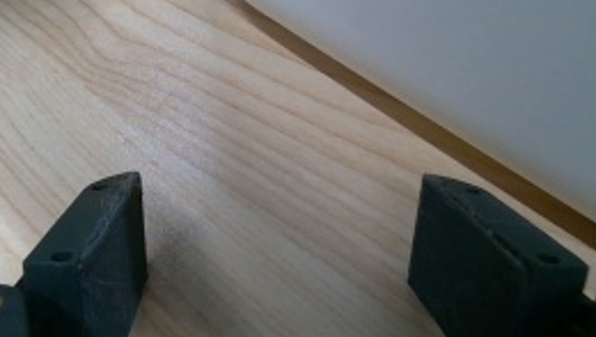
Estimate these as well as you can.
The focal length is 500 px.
<question>If you stretched a string from the point at x=234, y=200 straight to the point at x=324, y=74, how long would it be?</question>
<answer>4.5 cm.</answer>
<question>How far apart are the point at x=519, y=182 and the point at x=510, y=74 in real space, point to point?</question>
<answer>3.6 cm.</answer>
<question>Depth estimate for the point at x=234, y=200, please.</question>
<answer>11.4 cm.</answer>
